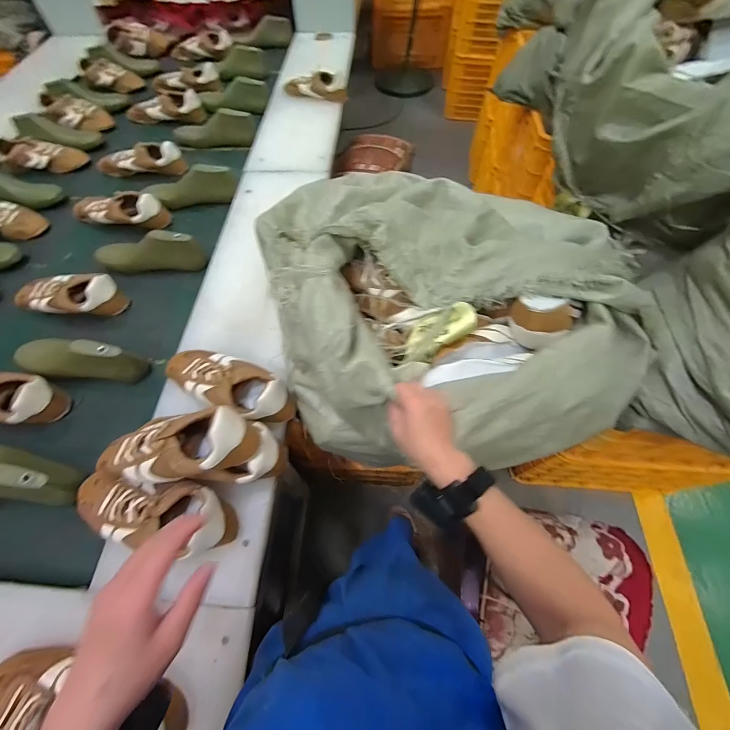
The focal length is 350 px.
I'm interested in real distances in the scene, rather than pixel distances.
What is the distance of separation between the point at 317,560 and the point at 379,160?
4.737ft

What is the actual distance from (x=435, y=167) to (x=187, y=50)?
1484mm

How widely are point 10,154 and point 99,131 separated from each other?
0.921ft

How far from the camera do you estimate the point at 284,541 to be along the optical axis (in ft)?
3.336

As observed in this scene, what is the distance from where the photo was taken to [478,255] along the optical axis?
61.1cm

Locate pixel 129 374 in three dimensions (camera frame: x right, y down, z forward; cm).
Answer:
(-47.2, 1.8, 68.4)

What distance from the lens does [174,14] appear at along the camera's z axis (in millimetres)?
1563

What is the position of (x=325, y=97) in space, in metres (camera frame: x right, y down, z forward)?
(-0.136, -0.914, 1.173)

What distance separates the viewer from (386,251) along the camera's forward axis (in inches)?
23.70

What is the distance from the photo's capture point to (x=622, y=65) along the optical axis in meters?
0.593

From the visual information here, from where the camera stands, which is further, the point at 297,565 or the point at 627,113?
the point at 297,565

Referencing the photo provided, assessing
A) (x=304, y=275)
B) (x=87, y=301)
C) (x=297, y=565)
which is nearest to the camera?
(x=304, y=275)

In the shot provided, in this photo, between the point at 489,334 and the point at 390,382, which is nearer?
the point at 390,382

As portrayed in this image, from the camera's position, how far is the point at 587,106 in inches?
26.88

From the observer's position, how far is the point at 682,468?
1.061 meters

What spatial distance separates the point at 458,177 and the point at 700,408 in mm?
2162

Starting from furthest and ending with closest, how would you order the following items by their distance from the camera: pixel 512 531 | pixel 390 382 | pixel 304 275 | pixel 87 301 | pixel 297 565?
pixel 297 565 → pixel 87 301 → pixel 304 275 → pixel 390 382 → pixel 512 531

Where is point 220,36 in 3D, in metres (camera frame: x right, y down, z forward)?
(-0.594, -1.347, 1.390)

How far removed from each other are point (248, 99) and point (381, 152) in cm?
50.4

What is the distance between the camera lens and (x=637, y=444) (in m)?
0.937

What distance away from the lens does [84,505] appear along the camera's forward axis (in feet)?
1.737

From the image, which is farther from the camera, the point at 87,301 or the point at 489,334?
the point at 87,301

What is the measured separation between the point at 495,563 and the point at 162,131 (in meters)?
1.645
